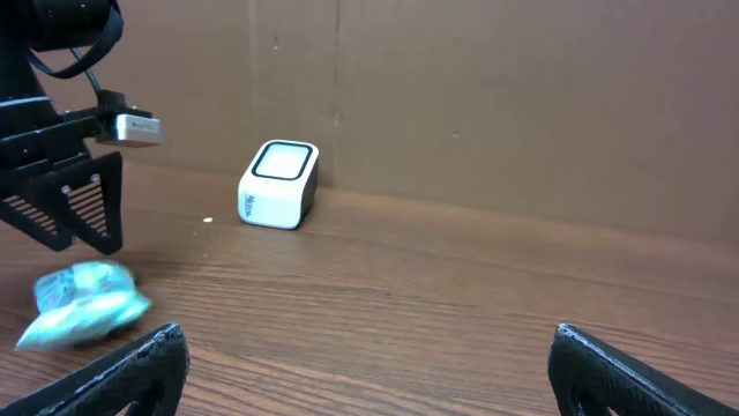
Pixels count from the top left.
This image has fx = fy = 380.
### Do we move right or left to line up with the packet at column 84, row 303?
left

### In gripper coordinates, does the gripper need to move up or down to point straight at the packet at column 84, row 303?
down

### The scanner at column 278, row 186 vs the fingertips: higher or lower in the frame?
higher

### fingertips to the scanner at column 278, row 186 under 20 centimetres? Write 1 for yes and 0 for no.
0

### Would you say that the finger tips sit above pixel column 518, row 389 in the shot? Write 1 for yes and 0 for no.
1

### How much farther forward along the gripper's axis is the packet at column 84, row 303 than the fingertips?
~6.9 inches

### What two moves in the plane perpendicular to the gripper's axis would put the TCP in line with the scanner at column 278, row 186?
left: 4.7 inches, then down: 4.4 inches

